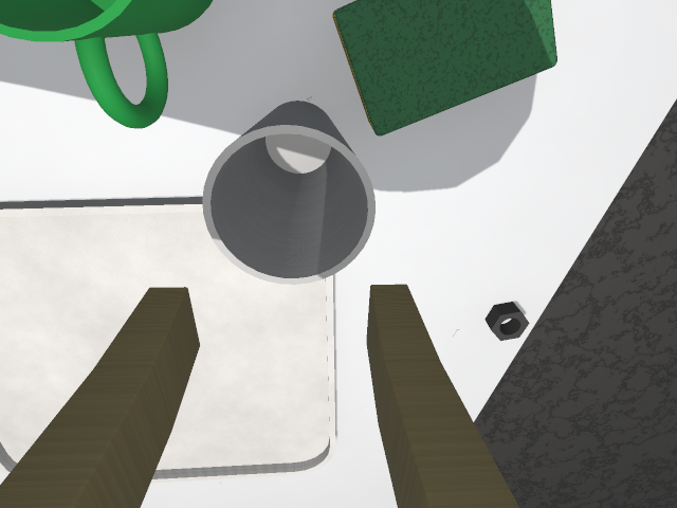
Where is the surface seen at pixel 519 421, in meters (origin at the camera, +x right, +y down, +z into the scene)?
(0.699, 0.646, 1.611)

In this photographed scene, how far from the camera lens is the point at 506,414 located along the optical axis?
158.6 centimetres

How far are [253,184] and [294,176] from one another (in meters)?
0.048

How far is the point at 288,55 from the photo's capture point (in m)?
0.233

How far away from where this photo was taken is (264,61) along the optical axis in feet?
0.768

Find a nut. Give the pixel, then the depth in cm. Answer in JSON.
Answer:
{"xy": [511, 325], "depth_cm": 33.0}

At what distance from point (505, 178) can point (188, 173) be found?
0.669ft

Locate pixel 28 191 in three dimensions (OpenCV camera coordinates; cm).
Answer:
(-19.5, -4.0, 26.3)

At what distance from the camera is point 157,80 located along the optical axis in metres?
0.204

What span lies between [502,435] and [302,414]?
155.4 cm

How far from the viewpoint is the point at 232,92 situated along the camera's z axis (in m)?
0.241

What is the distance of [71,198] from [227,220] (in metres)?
0.156

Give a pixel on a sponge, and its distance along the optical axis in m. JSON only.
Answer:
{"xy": [440, 52], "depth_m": 0.207}

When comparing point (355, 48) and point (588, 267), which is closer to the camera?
point (355, 48)

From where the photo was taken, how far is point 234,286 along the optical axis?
0.302 m

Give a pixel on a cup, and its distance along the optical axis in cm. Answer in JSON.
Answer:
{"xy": [290, 198], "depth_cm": 23.3}

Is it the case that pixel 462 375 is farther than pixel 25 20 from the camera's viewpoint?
Yes

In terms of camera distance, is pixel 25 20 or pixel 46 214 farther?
pixel 46 214

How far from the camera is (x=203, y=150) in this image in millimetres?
256

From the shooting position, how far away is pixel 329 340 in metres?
0.319

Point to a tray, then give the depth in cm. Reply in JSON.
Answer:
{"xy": [240, 319], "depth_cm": 31.6}
